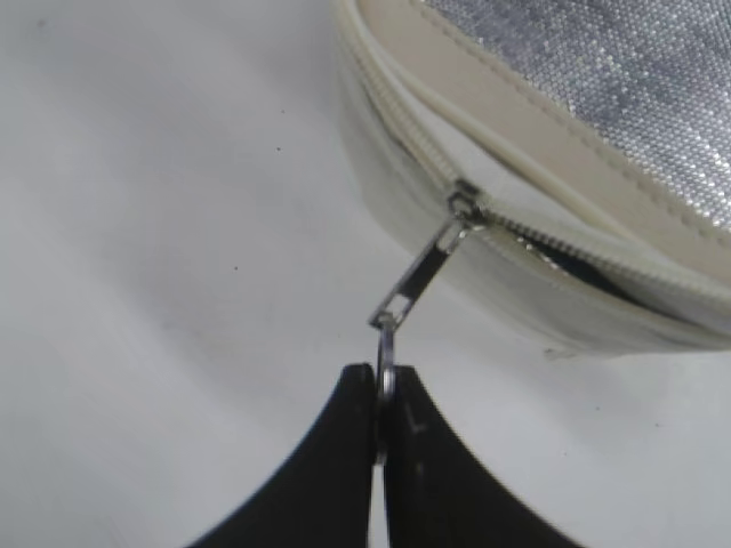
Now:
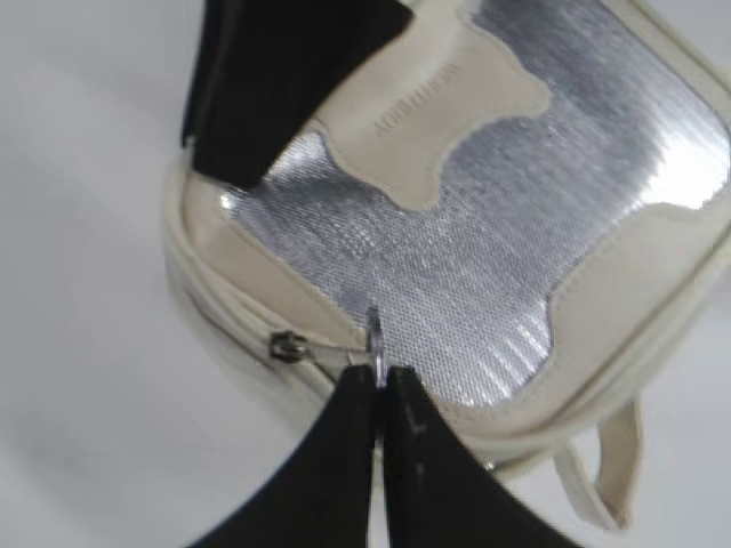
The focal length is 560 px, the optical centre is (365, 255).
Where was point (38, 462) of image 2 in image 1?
[174, 327]
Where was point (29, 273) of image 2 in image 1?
[155, 131]
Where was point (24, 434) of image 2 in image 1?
[159, 297]
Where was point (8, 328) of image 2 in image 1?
[138, 188]
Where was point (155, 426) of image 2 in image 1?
[289, 299]
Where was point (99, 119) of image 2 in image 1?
out of view
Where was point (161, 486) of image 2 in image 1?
[297, 361]
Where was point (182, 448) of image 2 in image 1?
[317, 324]
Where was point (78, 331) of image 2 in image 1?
[207, 195]
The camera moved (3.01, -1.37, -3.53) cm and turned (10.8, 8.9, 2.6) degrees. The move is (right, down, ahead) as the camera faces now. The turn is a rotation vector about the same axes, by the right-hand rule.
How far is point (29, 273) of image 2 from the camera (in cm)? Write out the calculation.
Same point in image 1: (155, 131)
Lens distortion: small
Corrected for the turn = (155, 131) rotated by (-10.8, -8.9, -2.6) degrees = (51, 246)
Shift in y = 246 - 273 = -27 px
Pixels from centre = 246 - 255 = -9 px
Depth = (focal length · move down - pixels from centre · move ahead) / shift = (560 · (-1.37) - (-9) · (-3.53)) / (-27) = (-767.2 - 31.77) / (-27) = -798.97 / (-27) = 29.6 cm
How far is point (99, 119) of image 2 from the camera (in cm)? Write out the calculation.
Same point in image 1: out of view, so can't triangulate
Depth ≈ 33.7 cm
